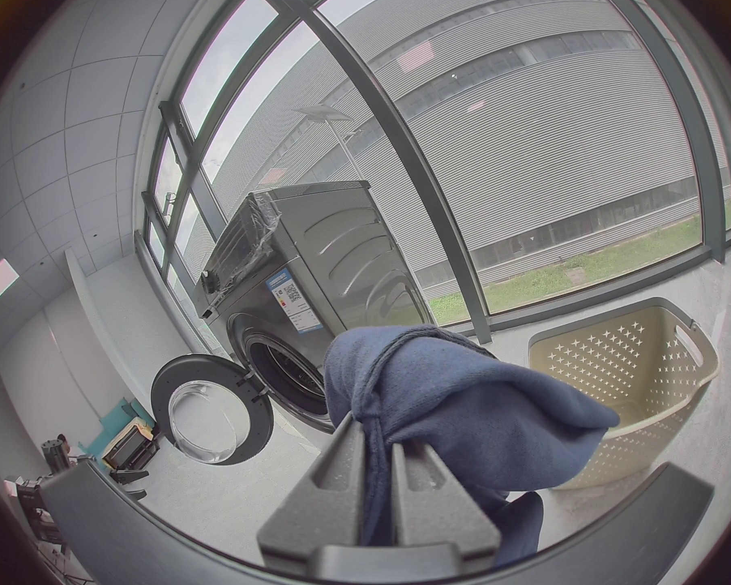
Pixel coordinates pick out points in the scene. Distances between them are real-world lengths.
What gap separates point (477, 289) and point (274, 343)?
0.81 meters

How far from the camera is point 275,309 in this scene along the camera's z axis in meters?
0.36

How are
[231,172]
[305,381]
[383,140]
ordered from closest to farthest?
[305,381] → [383,140] → [231,172]

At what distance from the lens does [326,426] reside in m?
0.58

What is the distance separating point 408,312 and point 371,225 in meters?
0.24

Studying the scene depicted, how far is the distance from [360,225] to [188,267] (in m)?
2.88

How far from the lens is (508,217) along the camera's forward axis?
0.76 meters

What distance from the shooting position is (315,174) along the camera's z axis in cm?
102.7

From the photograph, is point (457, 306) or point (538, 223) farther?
point (457, 306)

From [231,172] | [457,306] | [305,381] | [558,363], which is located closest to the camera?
[558,363]

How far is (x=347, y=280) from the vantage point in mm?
390

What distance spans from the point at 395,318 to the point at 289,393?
0.46 meters

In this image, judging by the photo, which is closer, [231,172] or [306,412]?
[306,412]

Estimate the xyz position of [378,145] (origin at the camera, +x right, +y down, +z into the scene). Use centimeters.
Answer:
(5.4, -65.2, 82.0)

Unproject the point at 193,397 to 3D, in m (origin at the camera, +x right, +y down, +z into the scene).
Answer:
(-0.555, 0.331, 0.515)

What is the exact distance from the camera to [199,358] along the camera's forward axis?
551 millimetres

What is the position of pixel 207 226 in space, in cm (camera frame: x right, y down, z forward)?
(-126.1, -53.3, 141.4)

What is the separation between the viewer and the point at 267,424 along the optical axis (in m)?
0.63

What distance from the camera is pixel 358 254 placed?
439 mm

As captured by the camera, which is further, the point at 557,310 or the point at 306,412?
the point at 557,310

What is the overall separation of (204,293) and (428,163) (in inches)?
37.70

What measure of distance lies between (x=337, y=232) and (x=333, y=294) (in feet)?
0.43

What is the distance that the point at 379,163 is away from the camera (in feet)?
2.83
